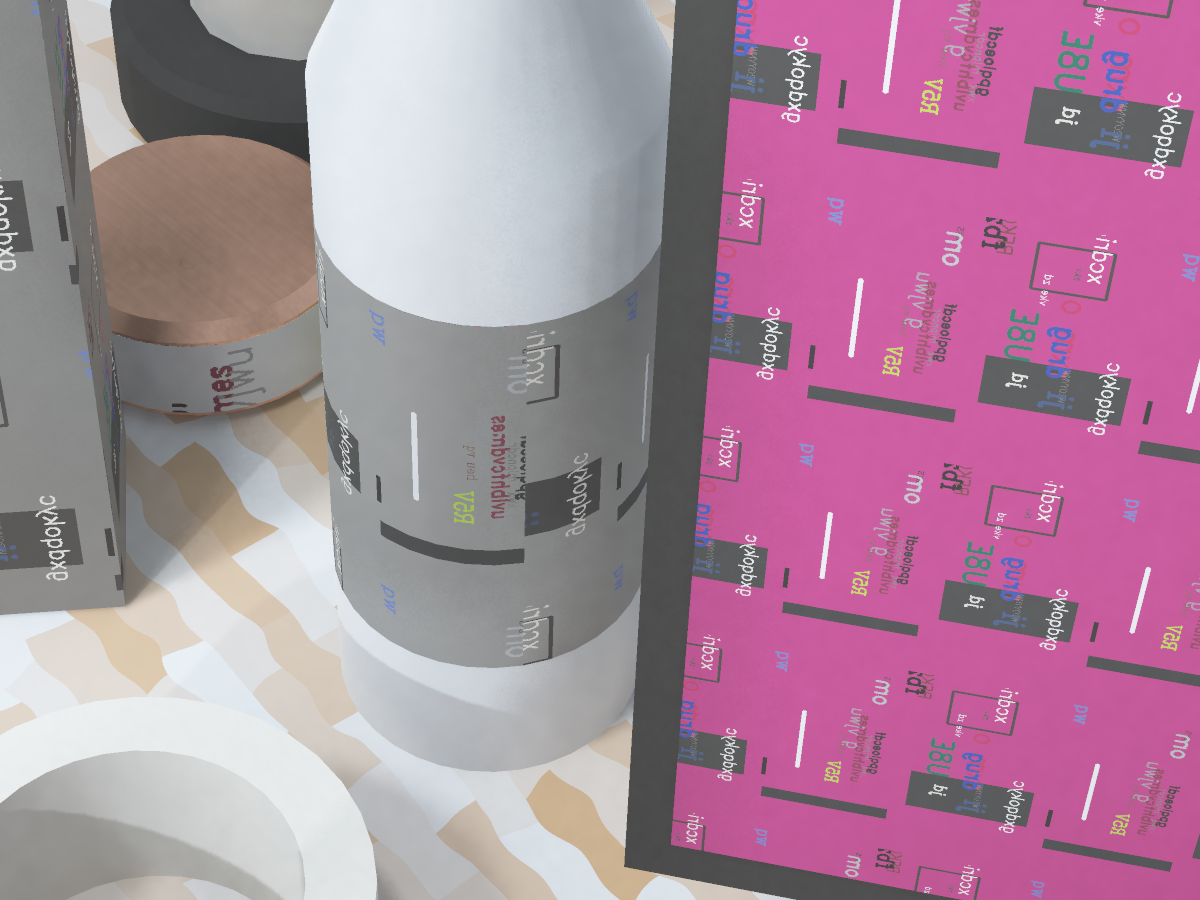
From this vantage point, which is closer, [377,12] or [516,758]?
[377,12]

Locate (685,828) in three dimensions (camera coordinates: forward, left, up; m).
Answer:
(0.536, -0.016, -0.073)

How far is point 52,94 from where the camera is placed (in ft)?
1.95

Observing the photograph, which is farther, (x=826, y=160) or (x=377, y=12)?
(x=377, y=12)

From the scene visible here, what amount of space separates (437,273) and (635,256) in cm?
4.3

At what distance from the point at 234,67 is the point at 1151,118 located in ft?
1.50

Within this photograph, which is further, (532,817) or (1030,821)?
(532,817)

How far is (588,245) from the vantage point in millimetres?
561

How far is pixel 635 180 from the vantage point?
0.56 m

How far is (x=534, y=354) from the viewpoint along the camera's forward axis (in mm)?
577

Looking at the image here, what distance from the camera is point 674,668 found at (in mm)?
503

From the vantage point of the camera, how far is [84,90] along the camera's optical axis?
2.801 feet

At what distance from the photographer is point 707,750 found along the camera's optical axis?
0.52 meters

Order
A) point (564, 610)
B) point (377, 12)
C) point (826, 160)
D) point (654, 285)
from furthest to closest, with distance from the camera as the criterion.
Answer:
point (564, 610)
point (654, 285)
point (377, 12)
point (826, 160)

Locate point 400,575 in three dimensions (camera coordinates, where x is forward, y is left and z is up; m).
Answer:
(0.633, 0.046, -0.029)

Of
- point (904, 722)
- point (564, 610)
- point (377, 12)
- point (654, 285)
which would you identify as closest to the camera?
point (904, 722)

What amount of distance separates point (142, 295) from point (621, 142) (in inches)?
9.00

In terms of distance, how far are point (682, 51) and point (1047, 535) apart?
0.11 meters

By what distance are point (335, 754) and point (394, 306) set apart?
151 mm

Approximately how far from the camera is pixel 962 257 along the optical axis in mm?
419

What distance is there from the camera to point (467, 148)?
540 mm

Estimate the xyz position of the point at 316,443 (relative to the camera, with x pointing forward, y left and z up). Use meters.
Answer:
(0.753, 0.077, 0.002)

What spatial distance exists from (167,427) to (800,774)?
0.29 metres
